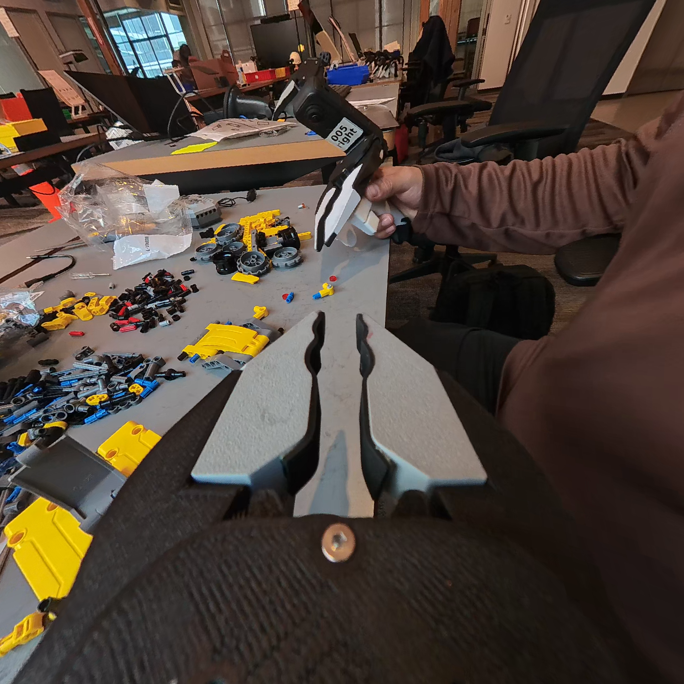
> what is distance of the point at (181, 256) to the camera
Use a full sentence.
By my estimate, the point at (181, 256) is 431 mm from the camera.
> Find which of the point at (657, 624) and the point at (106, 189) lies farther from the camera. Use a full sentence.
Ranking the point at (657, 624) and the point at (106, 189) by depth, the farther comes out as the point at (106, 189).
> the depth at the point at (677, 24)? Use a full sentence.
The point at (677, 24) sits 3530 mm from the camera.
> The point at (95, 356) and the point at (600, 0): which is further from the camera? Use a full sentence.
Of the two, the point at (95, 356) and the point at (600, 0), the farther is the point at (600, 0).
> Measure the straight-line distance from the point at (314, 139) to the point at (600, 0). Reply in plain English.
Straight-line distance, the point at (314, 139) to the point at (600, 0): 877 mm.
